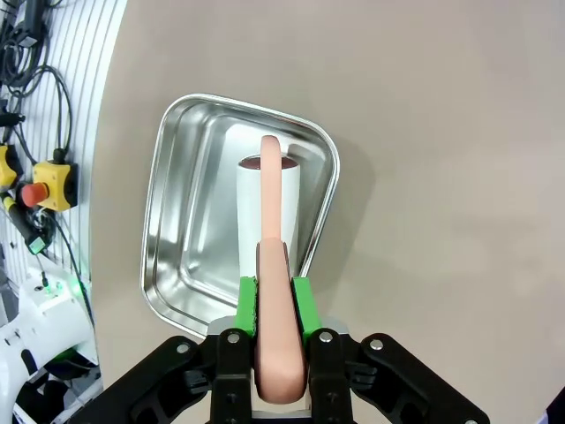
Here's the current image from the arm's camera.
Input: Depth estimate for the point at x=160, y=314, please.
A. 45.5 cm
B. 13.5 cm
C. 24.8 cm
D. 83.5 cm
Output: C
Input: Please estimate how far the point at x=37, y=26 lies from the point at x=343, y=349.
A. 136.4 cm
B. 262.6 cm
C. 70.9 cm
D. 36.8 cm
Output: C
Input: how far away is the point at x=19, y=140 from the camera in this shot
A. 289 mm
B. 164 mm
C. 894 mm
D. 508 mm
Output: D
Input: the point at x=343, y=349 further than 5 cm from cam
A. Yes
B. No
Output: A
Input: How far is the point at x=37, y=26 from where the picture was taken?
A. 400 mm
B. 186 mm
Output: A
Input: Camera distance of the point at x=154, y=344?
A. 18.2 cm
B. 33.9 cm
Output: B
